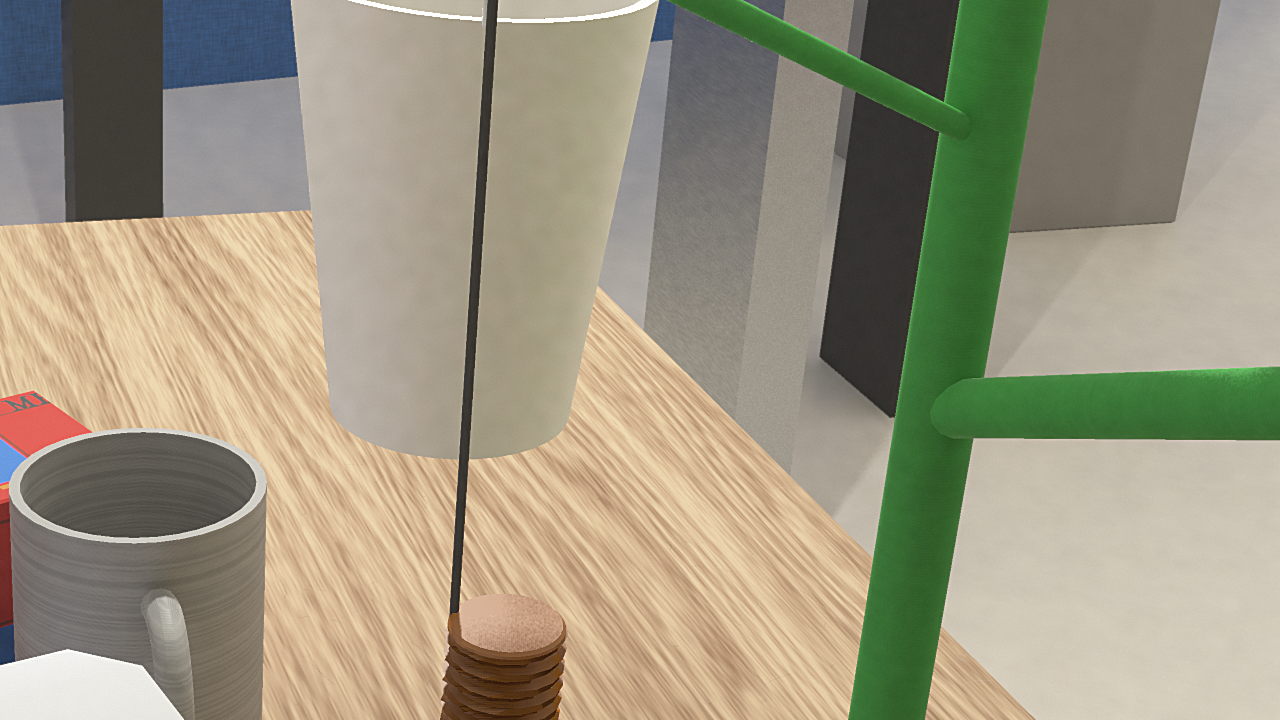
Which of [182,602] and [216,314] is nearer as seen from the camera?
[182,602]

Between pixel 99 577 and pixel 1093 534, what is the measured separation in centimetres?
183.1

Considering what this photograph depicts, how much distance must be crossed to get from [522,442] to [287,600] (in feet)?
0.85

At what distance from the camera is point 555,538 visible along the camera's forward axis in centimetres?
78.9

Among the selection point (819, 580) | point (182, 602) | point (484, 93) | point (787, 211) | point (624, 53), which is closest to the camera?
point (484, 93)

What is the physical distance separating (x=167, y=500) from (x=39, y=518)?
0.07 m

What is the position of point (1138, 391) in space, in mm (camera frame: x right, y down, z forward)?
(86, 5, 350)

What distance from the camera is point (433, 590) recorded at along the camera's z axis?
74.4 cm

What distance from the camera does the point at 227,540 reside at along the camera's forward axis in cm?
56.7

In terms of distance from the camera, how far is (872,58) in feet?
8.07

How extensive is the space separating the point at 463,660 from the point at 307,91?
18.4cm

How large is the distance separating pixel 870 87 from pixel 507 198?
12.3cm

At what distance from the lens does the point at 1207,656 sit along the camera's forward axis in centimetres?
203.8

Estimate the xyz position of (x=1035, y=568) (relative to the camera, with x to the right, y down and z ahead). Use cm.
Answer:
(42.2, 22.2, 217.5)

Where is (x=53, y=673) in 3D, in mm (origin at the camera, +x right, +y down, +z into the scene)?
(-58, 31, 201)

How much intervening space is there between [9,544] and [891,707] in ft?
1.01

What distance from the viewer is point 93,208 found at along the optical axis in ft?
7.87

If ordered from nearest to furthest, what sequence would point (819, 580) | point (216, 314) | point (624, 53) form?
point (624, 53) → point (819, 580) → point (216, 314)

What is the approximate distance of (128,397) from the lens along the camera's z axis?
2.850ft

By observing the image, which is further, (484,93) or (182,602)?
(182,602)

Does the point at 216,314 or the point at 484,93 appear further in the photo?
the point at 216,314

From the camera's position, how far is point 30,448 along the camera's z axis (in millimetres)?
646

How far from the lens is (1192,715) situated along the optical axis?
1.93 m
